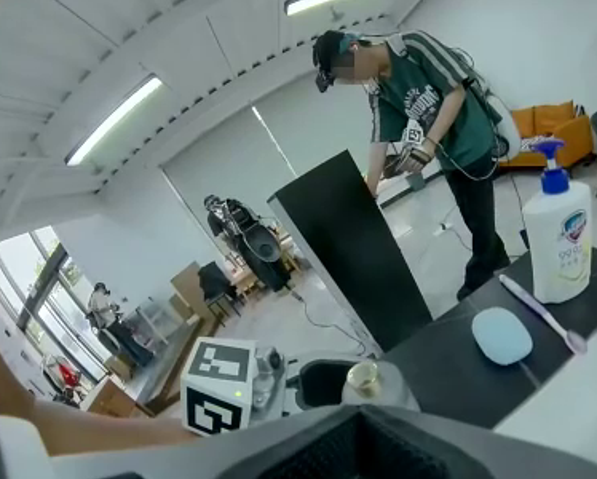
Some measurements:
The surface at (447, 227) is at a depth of 1979 mm.
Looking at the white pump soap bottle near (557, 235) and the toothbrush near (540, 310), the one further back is the toothbrush.
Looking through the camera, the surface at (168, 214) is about 3785 mm away.
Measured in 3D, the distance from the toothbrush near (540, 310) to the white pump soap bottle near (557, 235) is 98 mm.
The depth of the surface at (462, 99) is 806 mm.
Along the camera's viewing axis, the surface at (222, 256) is 3937 mm out.
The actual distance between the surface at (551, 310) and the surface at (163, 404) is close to 3216 mm.
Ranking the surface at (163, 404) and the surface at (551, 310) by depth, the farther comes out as the surface at (163, 404).
